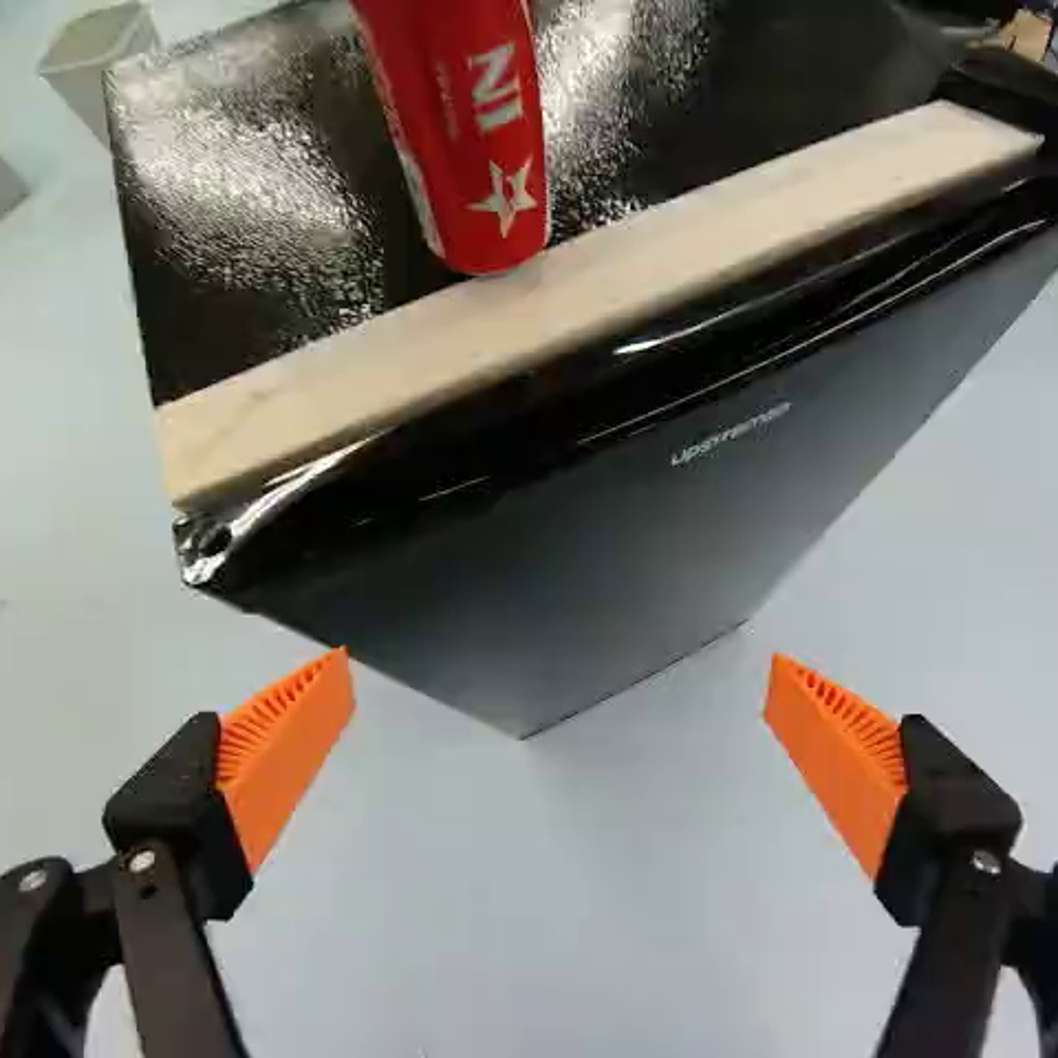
### What's the overall length of the pale wooden strip at (587, 300) (centimeters)?
42.5 centimeters

### which one is more distant the red can at (463, 144) or the fridge at (587, 516)
the fridge

### What's the camera depth reading for the pale wooden strip at (587, 300) (centimeters)?
22.6 centimeters

